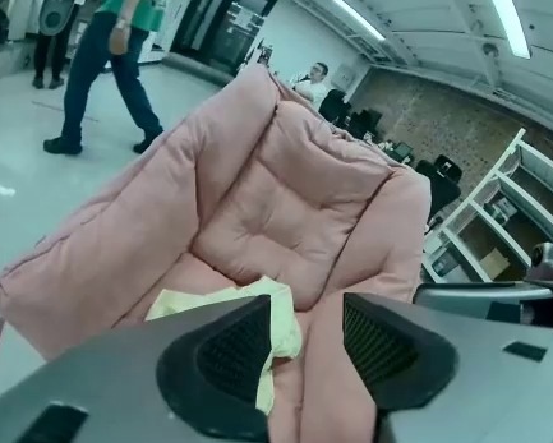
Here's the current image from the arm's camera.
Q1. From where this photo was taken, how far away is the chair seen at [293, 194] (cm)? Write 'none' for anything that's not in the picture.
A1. 51 centimeters

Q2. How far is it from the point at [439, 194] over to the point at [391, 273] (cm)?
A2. 169 centimeters

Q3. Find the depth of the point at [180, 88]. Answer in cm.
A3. 260 centimeters

